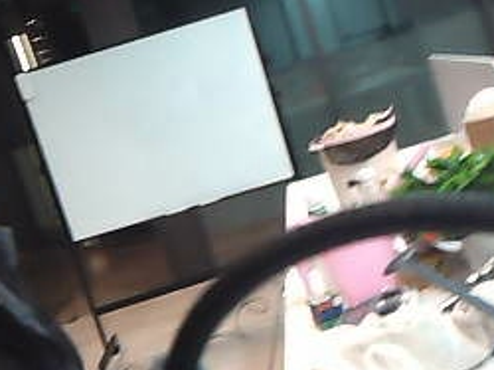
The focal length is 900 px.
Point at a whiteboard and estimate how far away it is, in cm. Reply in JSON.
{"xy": [157, 127], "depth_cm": 454.3}
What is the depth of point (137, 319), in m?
5.25
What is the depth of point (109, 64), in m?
4.51
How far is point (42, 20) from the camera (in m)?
5.63
